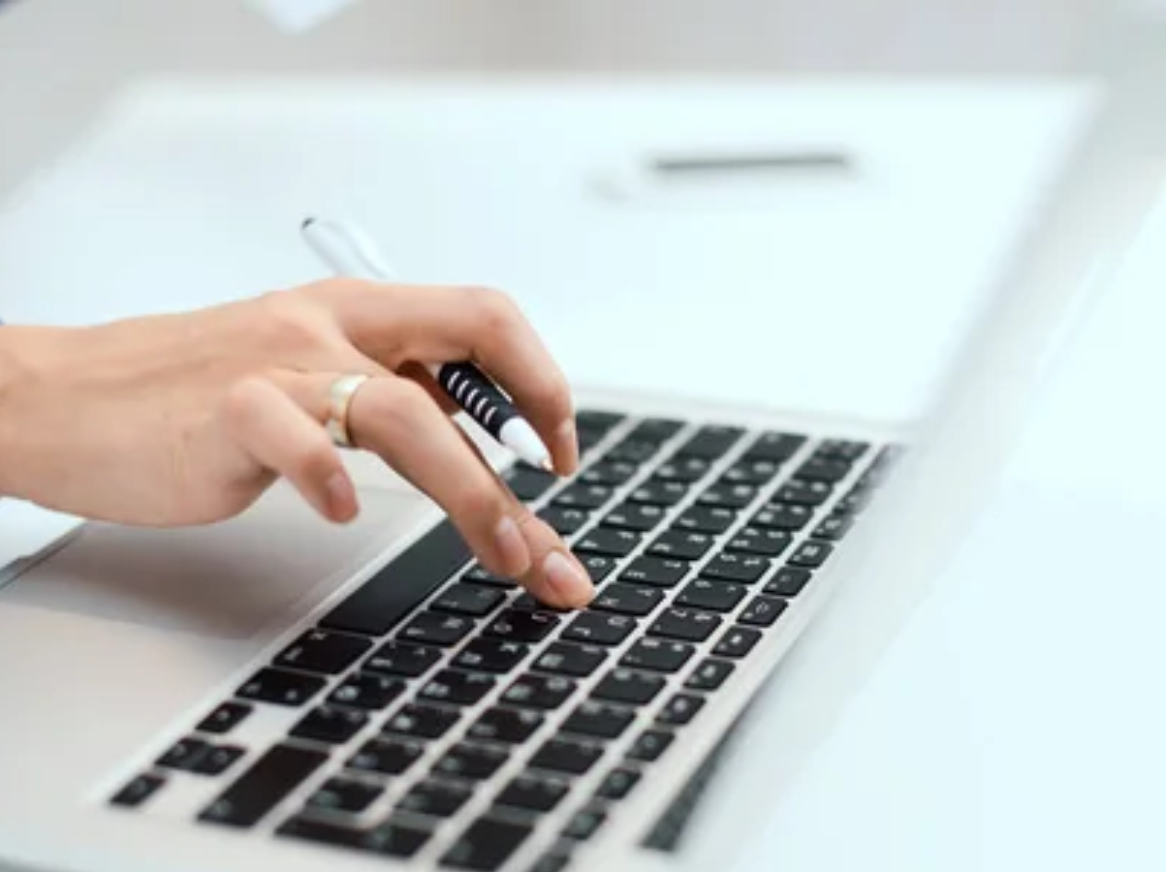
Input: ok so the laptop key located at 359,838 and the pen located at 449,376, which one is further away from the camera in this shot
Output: The pen
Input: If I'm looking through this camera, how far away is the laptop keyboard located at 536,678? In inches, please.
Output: 30.9 inches
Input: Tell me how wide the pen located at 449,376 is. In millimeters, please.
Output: 12 millimeters
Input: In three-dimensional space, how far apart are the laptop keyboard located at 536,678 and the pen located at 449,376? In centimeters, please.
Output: 12.6 centimeters
